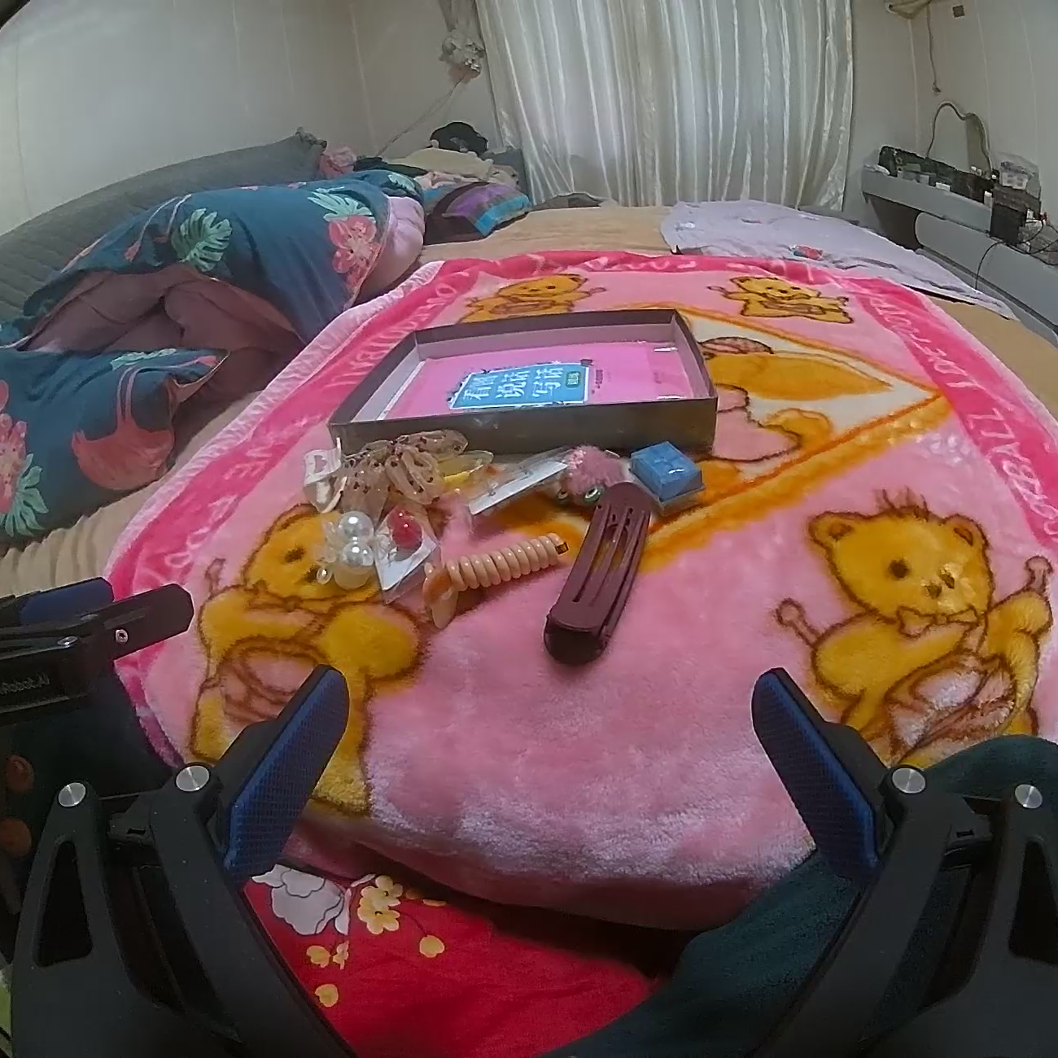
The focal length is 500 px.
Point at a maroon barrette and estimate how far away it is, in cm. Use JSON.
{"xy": [579, 626], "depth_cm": 22.4}
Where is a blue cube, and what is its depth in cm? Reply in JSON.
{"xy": [665, 468], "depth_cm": 29.6}
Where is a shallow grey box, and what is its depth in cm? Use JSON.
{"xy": [683, 420], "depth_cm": 34.1}
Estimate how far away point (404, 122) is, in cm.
204.2
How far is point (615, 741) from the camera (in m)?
0.212
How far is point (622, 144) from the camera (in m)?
2.116
